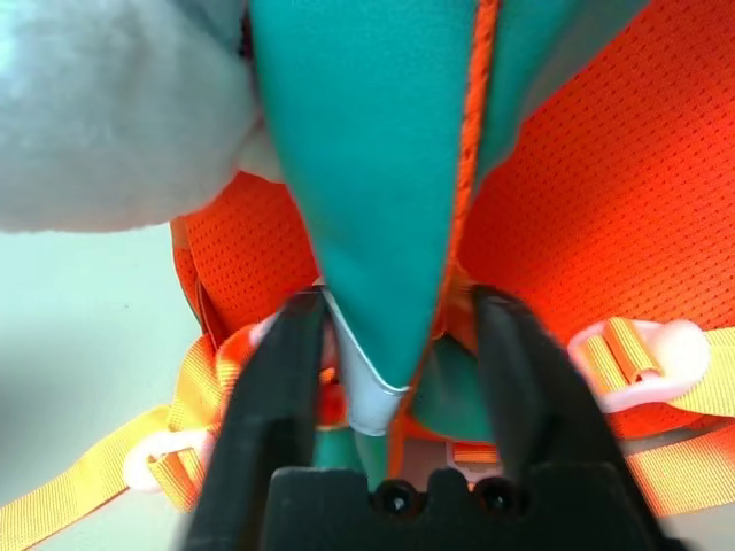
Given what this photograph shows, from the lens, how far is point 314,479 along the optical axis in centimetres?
6.3

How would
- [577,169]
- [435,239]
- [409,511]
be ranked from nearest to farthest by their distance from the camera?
[409,511] → [435,239] → [577,169]

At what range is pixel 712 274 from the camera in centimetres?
13.8

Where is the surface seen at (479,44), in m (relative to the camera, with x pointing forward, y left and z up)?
(0.071, -0.019, 0.036)

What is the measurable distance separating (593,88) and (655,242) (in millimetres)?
52

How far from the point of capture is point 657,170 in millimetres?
128

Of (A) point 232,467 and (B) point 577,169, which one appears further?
(B) point 577,169

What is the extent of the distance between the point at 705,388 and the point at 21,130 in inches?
7.24

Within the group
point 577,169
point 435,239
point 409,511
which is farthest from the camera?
point 577,169

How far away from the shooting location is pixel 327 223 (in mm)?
92

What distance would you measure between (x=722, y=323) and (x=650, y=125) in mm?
69

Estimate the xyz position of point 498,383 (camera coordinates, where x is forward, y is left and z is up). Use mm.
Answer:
(96, -29, -23)

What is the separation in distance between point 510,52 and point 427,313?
0.165ft

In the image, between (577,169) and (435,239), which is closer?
(435,239)

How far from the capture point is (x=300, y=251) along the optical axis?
0.485 feet

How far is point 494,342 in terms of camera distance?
0.102 meters

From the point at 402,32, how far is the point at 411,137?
16 millimetres

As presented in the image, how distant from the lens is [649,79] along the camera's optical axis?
0.386 ft

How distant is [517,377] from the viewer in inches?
3.45

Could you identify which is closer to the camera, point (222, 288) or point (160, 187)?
point (160, 187)

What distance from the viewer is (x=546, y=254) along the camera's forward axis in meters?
0.145

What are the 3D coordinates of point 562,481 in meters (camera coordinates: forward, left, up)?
(0.063, -0.028, -0.029)

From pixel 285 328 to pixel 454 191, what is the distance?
4.5 cm
